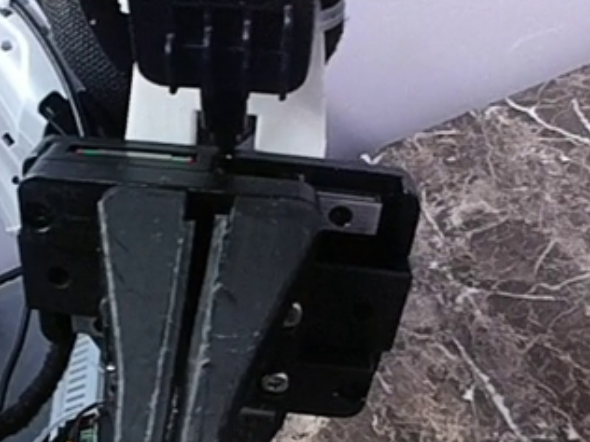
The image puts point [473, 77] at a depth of 26.6 inches.
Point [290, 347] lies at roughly 6.0 inches from the camera.
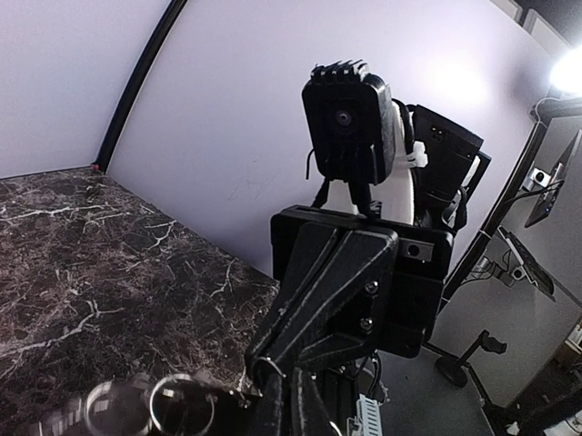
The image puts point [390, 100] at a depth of 5.0 inches.
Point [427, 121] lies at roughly 7.4 inches from the camera.
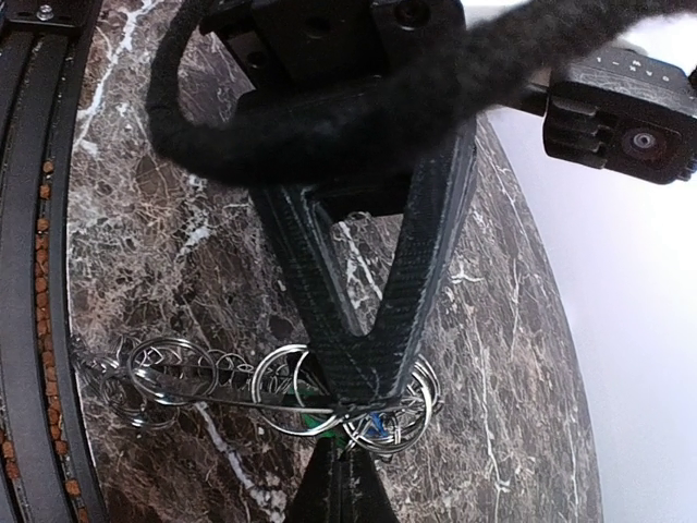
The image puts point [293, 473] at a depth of 8.0 inches.
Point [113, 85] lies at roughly 8.4 inches from the camera.
